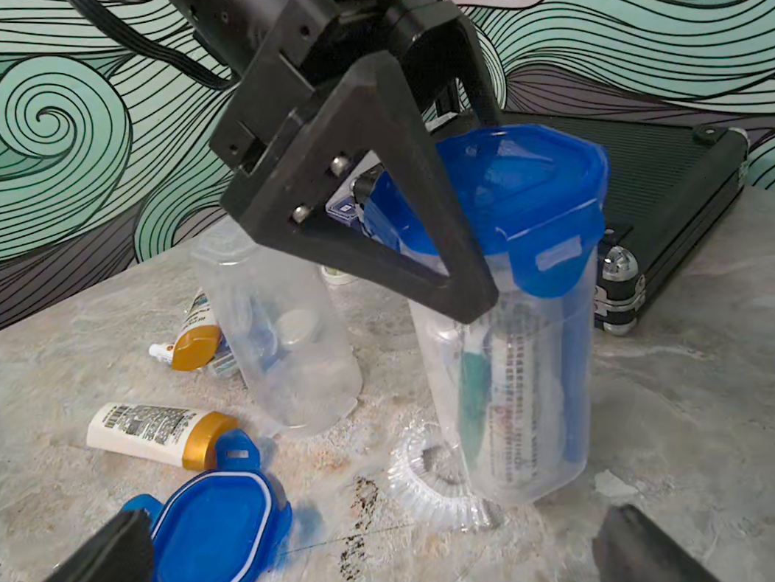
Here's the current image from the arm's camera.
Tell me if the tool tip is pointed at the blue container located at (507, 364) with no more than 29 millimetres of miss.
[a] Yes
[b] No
[b] No
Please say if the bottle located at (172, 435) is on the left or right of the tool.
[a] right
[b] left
[b] left
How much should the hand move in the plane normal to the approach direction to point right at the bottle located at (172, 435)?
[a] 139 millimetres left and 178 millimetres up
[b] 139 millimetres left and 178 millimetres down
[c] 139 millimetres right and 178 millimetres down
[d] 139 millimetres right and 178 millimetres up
[b] 139 millimetres left and 178 millimetres down
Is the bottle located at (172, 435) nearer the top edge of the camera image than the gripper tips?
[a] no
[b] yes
[b] yes
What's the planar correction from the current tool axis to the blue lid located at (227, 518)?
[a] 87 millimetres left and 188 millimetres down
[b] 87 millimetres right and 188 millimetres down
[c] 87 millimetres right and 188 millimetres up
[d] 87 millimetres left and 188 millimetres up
[a] 87 millimetres left and 188 millimetres down
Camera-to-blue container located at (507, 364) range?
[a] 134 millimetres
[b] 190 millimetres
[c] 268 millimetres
[b] 190 millimetres
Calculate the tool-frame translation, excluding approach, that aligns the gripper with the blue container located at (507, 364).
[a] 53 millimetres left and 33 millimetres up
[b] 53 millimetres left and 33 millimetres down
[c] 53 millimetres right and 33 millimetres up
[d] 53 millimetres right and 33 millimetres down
[d] 53 millimetres right and 33 millimetres down
